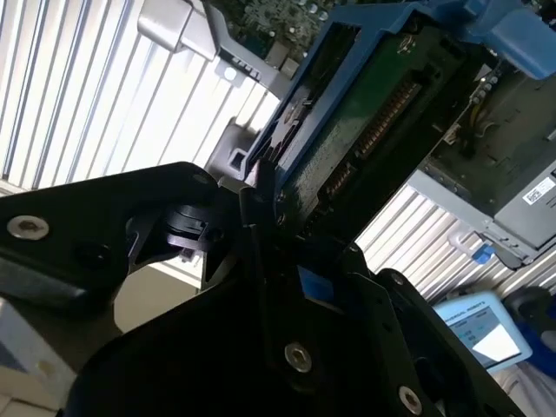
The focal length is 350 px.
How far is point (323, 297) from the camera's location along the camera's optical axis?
10.7 cm

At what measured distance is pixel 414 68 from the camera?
9.1cm

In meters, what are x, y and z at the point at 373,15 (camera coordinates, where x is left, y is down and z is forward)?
(-0.033, -0.065, 0.116)

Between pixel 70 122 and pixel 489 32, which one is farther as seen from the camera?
pixel 70 122

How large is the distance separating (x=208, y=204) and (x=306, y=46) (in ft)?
1.080

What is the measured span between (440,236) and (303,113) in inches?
17.88

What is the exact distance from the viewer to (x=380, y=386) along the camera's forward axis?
7.0 cm

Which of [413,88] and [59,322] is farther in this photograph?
[413,88]

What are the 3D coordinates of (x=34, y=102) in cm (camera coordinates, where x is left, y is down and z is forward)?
(31.5, -13.5, 44.3)

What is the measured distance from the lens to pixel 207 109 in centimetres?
44.2

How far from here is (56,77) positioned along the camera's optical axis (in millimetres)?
427

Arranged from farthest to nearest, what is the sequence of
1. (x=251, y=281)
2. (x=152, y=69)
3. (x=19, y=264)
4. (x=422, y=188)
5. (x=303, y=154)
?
(x=152, y=69) > (x=422, y=188) > (x=303, y=154) > (x=251, y=281) > (x=19, y=264)

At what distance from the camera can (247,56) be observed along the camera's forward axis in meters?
0.263

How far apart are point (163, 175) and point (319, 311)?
0.059m

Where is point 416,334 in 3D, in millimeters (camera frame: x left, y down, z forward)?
(-42, 38, 102)

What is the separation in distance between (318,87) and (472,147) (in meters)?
0.318

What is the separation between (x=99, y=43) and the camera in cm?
40.6

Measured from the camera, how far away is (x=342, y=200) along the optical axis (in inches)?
4.15

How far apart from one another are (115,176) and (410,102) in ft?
0.269

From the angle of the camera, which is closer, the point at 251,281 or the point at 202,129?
the point at 251,281

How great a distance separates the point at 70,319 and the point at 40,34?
471mm

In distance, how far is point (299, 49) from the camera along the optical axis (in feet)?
1.245

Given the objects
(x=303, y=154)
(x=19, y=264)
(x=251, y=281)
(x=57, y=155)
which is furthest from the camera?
(x=57, y=155)
